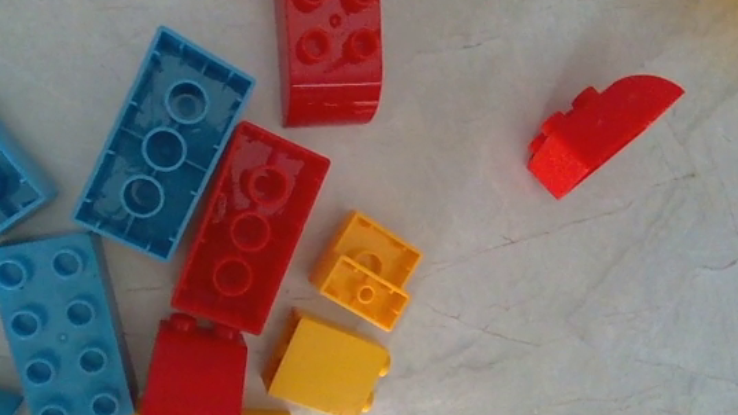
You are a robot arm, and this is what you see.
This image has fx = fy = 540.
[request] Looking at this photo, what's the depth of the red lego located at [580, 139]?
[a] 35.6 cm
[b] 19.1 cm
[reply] b
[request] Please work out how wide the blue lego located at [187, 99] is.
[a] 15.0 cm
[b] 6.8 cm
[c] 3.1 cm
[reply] c
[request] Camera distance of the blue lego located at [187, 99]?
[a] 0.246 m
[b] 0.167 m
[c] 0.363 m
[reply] b
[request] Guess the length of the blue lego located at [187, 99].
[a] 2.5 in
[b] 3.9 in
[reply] a
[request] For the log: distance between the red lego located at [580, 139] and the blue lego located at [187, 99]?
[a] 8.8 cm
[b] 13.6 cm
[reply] b
